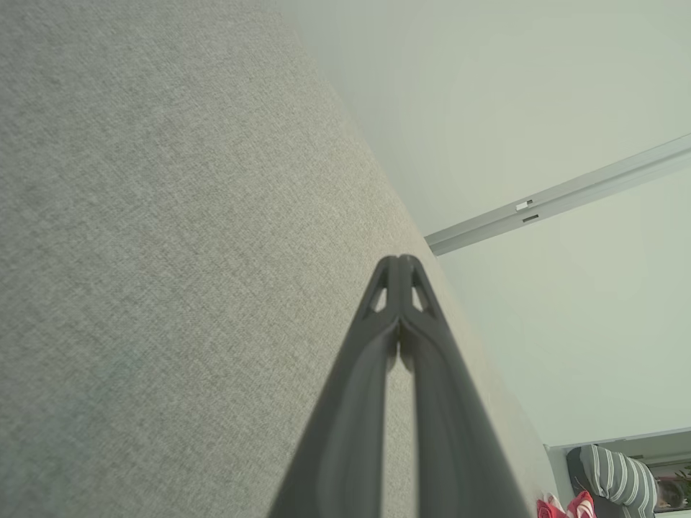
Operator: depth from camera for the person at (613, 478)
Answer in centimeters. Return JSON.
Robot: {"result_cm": 206.9}
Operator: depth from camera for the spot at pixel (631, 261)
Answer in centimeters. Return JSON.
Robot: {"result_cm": 66.3}
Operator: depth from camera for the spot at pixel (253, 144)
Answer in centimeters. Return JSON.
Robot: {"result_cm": 22.5}
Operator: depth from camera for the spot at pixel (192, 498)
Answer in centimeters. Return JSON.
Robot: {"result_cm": 13.9}
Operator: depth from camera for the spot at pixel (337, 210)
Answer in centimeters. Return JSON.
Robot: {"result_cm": 27.7}
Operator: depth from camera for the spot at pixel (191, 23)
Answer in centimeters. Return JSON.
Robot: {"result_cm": 21.9}
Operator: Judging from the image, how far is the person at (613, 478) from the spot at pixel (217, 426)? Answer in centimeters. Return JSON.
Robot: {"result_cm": 296.4}
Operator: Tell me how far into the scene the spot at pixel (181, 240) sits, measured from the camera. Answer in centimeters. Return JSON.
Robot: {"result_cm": 16.6}
